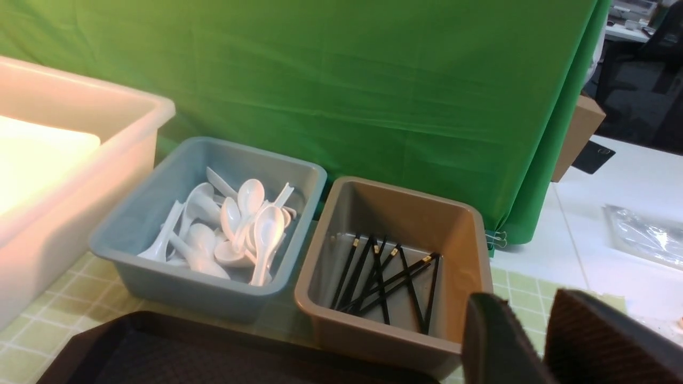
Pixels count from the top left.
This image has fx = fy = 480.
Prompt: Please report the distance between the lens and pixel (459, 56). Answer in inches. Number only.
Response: 24.0

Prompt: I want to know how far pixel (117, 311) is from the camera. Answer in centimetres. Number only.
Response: 58.2

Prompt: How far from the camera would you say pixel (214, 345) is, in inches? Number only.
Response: 22.2

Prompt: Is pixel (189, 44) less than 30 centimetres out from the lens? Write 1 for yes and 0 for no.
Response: 0

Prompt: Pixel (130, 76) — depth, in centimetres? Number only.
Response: 71.5

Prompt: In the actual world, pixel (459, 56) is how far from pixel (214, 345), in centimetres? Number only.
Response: 45.9

